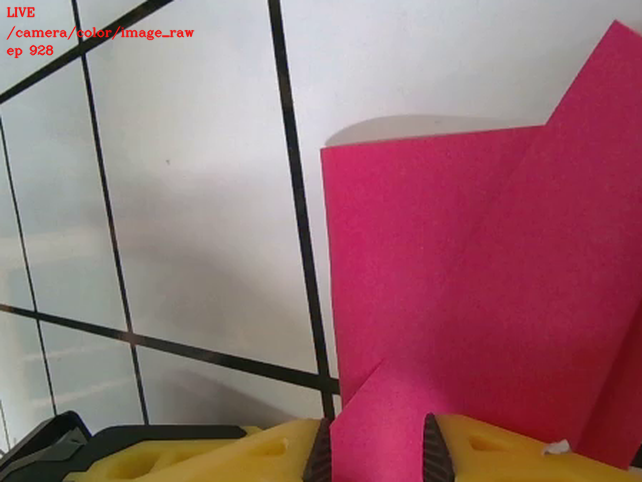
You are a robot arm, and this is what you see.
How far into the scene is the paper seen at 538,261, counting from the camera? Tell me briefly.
About 0.084 m from the camera.

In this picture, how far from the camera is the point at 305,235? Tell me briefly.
0.128 m or so.

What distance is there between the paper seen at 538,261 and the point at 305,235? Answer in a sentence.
I get 0.057 m.

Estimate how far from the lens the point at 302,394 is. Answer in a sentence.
The camera is 0.139 m from the point at 302,394.

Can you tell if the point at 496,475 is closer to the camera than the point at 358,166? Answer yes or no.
yes

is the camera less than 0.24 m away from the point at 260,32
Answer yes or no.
yes

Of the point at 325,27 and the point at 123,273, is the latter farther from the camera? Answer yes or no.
yes

